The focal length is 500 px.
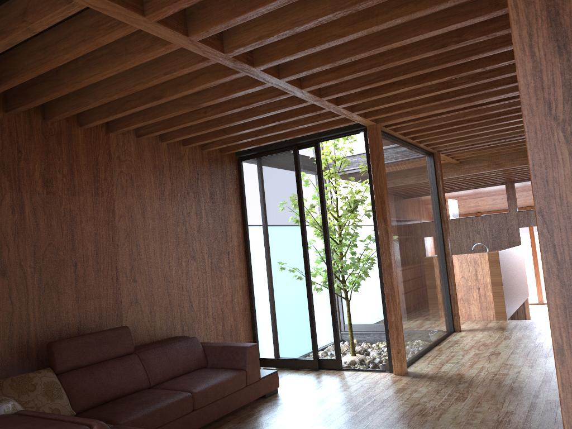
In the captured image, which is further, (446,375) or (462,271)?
(462,271)

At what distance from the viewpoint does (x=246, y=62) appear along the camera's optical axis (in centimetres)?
288

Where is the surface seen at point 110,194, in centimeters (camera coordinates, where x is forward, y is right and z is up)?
(397, -147, 19)

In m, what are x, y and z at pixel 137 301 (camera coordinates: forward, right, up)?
(4.06, -1.29, -0.69)

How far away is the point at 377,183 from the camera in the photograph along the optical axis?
4.58 m

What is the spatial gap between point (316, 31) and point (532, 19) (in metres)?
2.41

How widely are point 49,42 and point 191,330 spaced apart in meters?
2.79

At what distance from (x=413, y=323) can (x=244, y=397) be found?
2.01m

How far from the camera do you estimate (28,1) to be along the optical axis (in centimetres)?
221

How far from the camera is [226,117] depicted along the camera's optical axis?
413cm

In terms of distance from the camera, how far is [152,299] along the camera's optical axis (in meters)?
4.20

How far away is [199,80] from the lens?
10.4 ft

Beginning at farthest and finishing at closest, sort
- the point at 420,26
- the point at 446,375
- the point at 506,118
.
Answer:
the point at 506,118
the point at 446,375
the point at 420,26

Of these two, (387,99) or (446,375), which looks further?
(446,375)

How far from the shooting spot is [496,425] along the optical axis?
3064mm

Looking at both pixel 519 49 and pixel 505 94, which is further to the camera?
pixel 505 94

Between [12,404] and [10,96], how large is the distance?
6.57ft

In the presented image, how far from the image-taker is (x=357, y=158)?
698 centimetres

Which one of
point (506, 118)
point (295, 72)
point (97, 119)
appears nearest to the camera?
point (295, 72)

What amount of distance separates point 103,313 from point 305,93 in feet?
7.36

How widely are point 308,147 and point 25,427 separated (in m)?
3.61

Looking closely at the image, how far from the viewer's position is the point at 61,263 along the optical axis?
3533 mm

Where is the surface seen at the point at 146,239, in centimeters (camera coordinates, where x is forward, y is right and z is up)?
(422, -126, -19)
